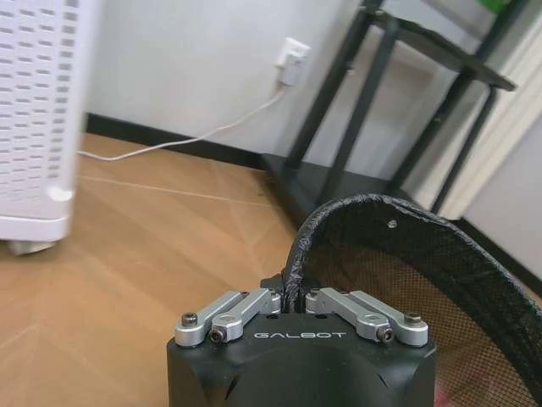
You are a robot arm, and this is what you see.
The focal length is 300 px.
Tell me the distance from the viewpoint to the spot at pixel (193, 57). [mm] Approximately 661 millimetres.
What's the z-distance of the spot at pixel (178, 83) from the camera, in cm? Approximately 68.3 centimetres.
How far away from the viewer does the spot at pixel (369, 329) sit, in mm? Approximately 123 millimetres.
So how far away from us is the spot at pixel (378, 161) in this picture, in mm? Approximately 1047 millimetres.
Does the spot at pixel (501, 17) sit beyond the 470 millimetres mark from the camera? Yes.
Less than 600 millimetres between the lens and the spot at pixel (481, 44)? No.
